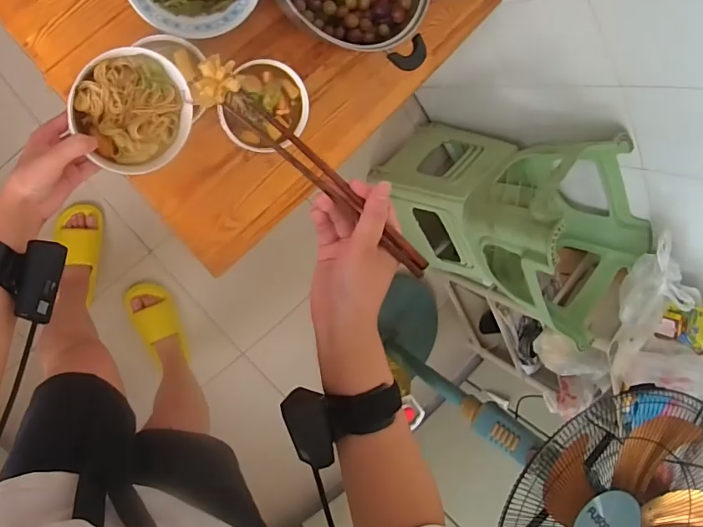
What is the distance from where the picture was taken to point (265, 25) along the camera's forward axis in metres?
0.66

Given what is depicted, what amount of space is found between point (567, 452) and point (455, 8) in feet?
2.75

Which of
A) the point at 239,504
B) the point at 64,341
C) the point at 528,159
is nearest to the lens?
the point at 239,504

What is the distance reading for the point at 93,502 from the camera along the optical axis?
0.43 metres

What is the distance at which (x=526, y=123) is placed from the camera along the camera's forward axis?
44.58 inches

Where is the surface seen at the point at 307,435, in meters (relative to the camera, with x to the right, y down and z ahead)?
(-0.029, 0.142, 0.411)

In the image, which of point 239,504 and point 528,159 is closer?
point 239,504

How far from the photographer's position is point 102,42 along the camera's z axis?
1.864ft

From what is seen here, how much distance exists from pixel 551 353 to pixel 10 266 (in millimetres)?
1117

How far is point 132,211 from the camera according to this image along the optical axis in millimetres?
1164

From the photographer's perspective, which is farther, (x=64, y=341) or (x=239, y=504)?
(x=64, y=341)

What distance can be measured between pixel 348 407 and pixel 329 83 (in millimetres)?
516

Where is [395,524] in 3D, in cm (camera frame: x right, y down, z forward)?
(5.7, 23.8, 43.2)

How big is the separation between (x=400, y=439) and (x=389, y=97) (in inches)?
21.93

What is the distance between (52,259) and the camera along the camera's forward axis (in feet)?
1.22

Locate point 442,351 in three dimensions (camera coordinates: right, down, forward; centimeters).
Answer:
(32.4, 30.2, 175.0)

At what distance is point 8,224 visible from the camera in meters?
0.38

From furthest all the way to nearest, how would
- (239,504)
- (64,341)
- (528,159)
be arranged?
(528,159) > (64,341) > (239,504)

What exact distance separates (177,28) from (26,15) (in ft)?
0.69

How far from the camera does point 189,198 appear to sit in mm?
710

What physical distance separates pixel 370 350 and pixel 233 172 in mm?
414

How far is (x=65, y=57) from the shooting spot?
0.55 meters
